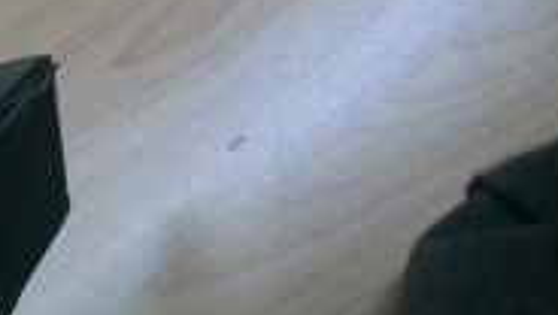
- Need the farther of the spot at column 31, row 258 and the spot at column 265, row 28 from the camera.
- Depth comparison of the spot at column 31, row 258 and the spot at column 265, row 28: the farther is the spot at column 265, row 28.
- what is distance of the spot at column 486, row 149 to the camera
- The camera is separated from the spot at column 486, row 149 by 6.7 in.
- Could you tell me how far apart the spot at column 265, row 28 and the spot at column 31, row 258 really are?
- The spot at column 265, row 28 and the spot at column 31, row 258 are 4.0 in apart.
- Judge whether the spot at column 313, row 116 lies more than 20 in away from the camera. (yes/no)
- no
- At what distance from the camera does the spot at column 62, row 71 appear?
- The estimated depth of the spot at column 62, row 71 from the camera is 6.8 in.
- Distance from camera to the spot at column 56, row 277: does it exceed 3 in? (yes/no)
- yes
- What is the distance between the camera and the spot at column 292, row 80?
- The spot at column 292, row 80 has a depth from the camera of 6.8 in.
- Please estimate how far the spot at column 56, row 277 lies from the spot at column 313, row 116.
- The distance of the spot at column 56, row 277 from the spot at column 313, row 116 is about 2.9 in.
